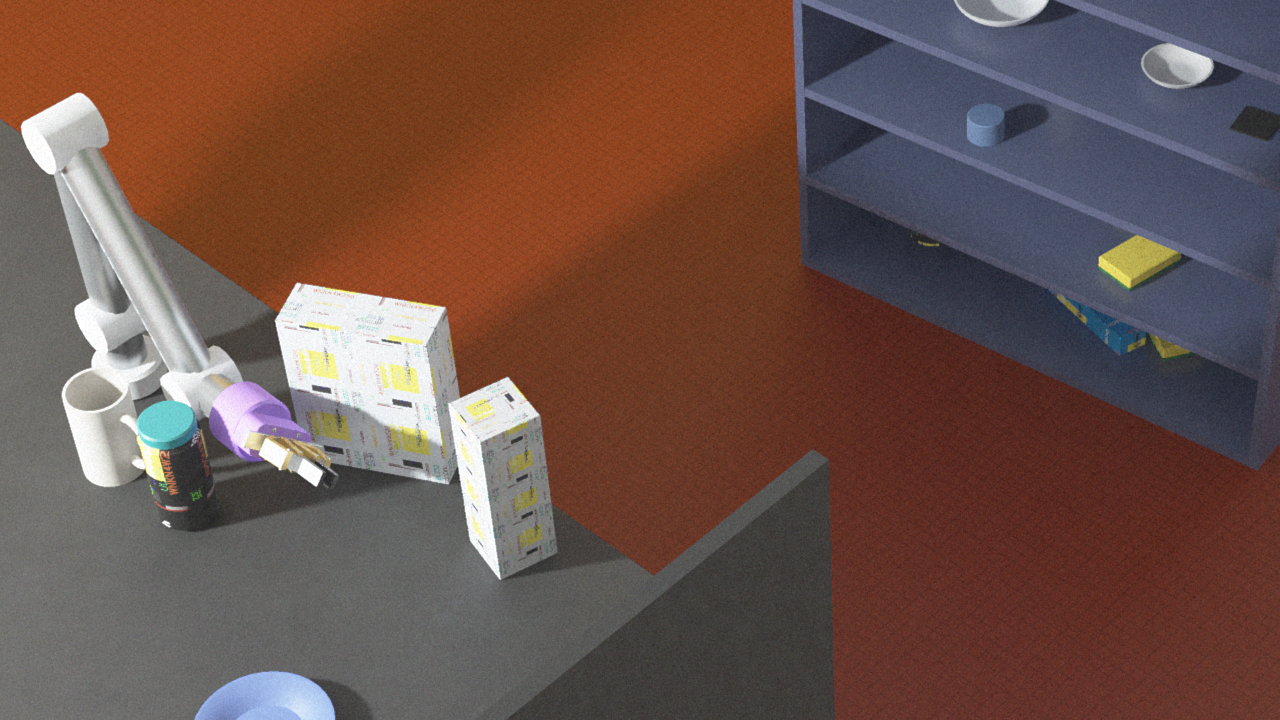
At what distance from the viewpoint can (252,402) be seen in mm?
2839

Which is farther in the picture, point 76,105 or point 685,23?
point 685,23

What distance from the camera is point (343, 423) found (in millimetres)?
2914

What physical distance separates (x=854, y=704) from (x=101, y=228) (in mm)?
1401

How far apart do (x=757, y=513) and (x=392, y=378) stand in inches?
22.11

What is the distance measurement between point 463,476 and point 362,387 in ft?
0.527

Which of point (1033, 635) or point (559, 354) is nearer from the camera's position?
point (1033, 635)

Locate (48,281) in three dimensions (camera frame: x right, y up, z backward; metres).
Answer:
(-0.698, 0.093, -3.216)

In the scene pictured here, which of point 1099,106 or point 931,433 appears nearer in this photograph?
point 1099,106

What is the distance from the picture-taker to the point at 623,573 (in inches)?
111.14

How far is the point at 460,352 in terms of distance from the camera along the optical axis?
4343 mm

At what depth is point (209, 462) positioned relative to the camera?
2.884m

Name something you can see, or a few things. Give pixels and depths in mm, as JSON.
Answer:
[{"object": "mug", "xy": [104, 425], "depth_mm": 2900}]

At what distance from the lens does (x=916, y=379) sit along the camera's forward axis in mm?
4232

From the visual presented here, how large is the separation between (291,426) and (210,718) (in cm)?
32.7

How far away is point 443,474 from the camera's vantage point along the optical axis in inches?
115.07

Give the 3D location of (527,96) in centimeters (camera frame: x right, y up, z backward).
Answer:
(-19.8, 46.5, -481.0)

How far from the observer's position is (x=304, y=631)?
2794 mm
